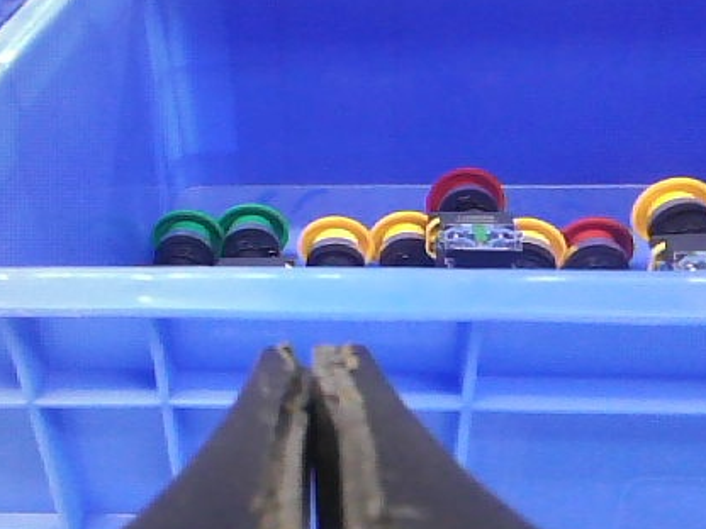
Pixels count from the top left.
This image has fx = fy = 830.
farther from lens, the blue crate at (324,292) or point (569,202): Point (569,202)
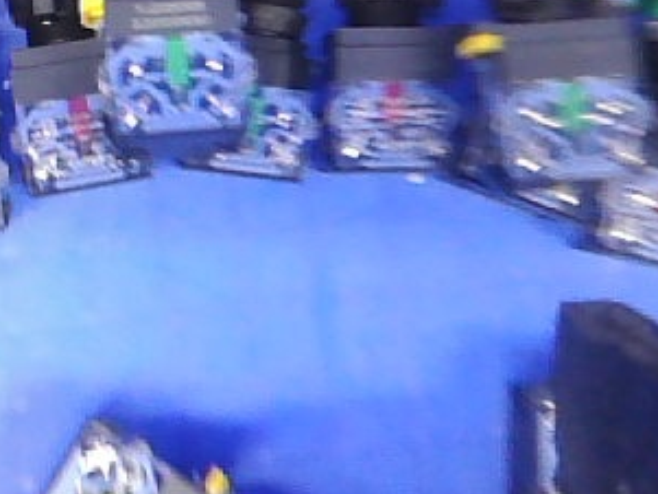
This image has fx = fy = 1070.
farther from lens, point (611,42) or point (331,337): Point (331,337)
